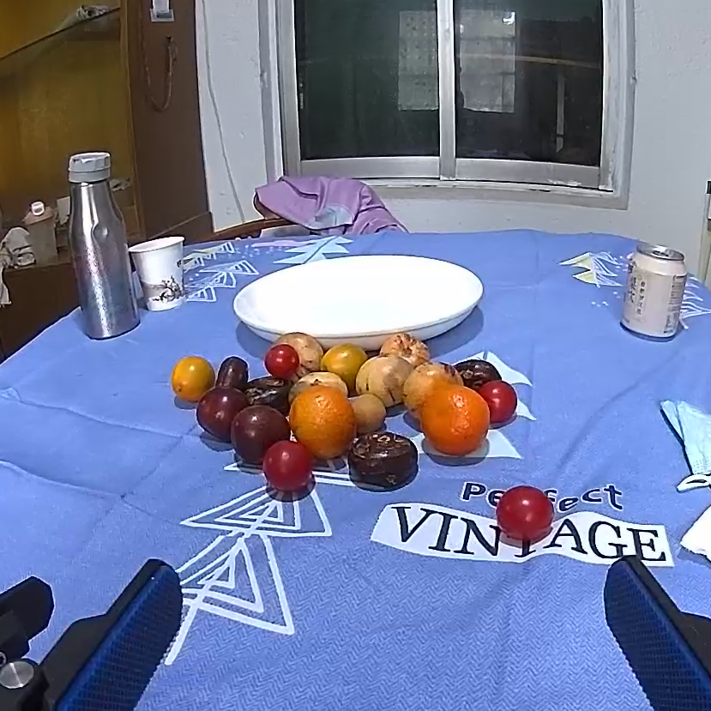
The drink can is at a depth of 19 inches.
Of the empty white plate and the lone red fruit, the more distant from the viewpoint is the empty white plate.
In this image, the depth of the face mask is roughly 13 inches.
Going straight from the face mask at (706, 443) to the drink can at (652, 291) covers 9 inches.
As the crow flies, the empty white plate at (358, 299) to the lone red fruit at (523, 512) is 15 inches.
